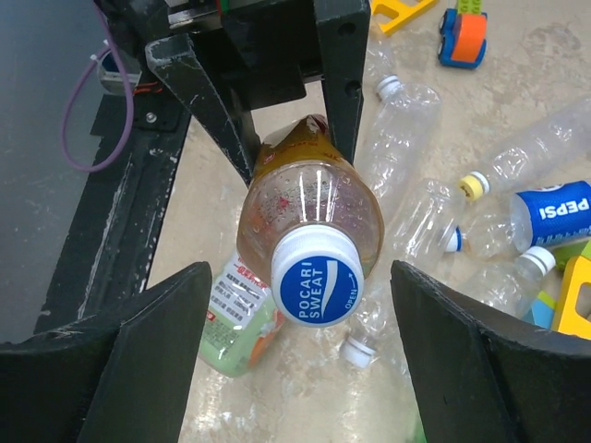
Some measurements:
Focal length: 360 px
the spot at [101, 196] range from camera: 45.7 centimetres
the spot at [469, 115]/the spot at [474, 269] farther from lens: The spot at [469, 115]
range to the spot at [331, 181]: 14.1 centimetres
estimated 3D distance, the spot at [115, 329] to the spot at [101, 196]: 43.8 centimetres
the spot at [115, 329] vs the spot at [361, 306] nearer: The spot at [115, 329]
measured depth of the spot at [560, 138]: 40.8 centimetres
